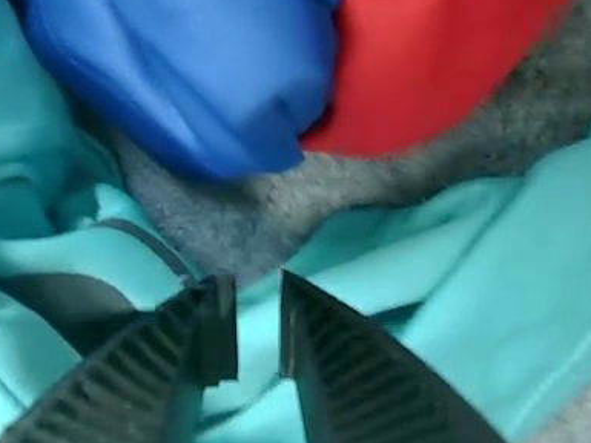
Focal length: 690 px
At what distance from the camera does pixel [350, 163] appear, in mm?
183 mm
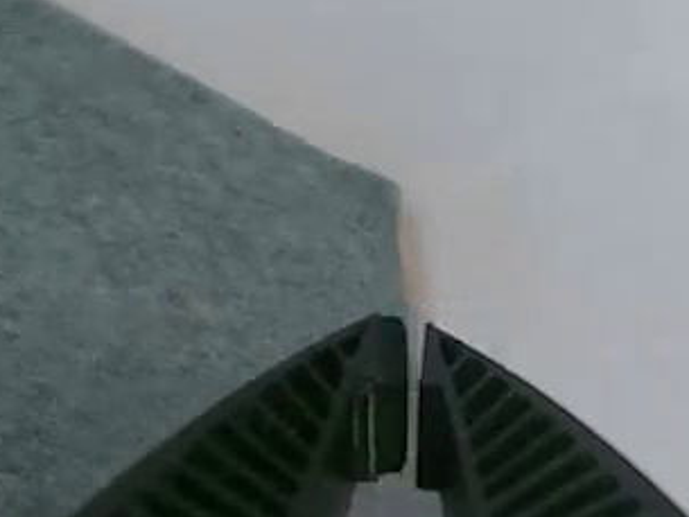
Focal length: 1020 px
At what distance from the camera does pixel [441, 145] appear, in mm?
740 mm
